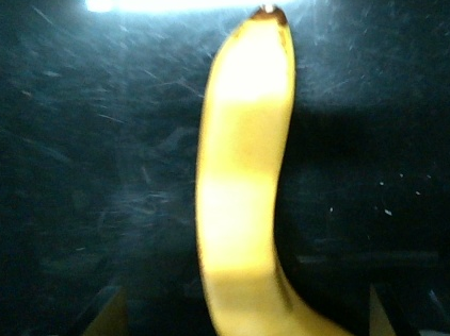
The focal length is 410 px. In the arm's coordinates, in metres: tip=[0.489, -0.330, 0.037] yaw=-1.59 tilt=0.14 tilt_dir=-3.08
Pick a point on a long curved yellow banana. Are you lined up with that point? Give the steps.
Long curved yellow banana: pixel (244, 219)
Spot straight below the gripper: (251, 283)
Offset right in the picture: about -0.003 m
Offset up in the picture: about 0.029 m
Picture right, in the arm's axes = (cos(yaw), sin(yaw)) = (cos(-1.59), sin(-1.59)) = (-0.019, -1.000)
Picture up, in the arm's axes = (-sin(yaw), cos(yaw)) = (1.000, -0.019)
Move = offset right * picture right + offset up * picture up = -0.003 * (-0.019, -1.000) + 0.029 * (1.000, -0.019) = (0.029, 0.002) m
New position = tip + move = (0.489, -0.330) + (0.029, 0.002) = (0.518, -0.328) m
Length of the move = sqrt(0.029^2 + 0.002^2) = 0.029 m
Lined up (within 0.02 m)? 0.029 >= 0.02, so no
